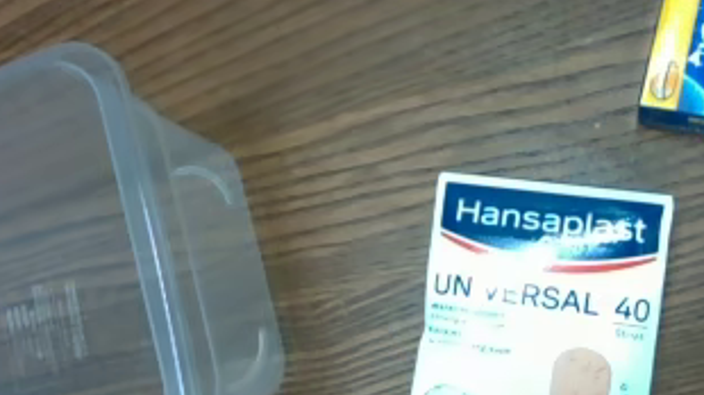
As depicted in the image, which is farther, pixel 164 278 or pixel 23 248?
pixel 23 248

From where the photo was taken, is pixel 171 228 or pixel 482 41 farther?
pixel 482 41

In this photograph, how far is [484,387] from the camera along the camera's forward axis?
0.245 metres

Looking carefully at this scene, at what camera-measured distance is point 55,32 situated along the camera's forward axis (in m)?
0.366

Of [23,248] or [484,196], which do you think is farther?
[23,248]

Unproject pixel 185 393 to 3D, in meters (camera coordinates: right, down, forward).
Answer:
(-0.047, 0.056, 0.209)

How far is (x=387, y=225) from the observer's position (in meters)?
0.299

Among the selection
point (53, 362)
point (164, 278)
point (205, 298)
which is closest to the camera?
point (164, 278)

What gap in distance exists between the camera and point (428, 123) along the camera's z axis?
0.986 ft

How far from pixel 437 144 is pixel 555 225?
72 mm

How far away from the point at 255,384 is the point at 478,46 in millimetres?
159

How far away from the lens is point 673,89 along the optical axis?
0.248 m

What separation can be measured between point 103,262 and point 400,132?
5.76 inches

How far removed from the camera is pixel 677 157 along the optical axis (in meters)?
0.267

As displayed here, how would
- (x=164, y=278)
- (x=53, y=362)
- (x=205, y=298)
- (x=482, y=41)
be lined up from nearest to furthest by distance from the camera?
(x=164, y=278) → (x=205, y=298) → (x=482, y=41) → (x=53, y=362)

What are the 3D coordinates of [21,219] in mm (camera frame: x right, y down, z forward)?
(-152, 11, 356)

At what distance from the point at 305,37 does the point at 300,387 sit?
0.148 m

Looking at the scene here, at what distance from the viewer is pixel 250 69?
0.330 metres

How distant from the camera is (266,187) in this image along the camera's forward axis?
31.9cm

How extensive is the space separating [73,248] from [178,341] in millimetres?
152

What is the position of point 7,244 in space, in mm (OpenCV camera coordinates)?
(-159, 23, 356)

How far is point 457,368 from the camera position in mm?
250

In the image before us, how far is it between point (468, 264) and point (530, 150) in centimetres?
6.1
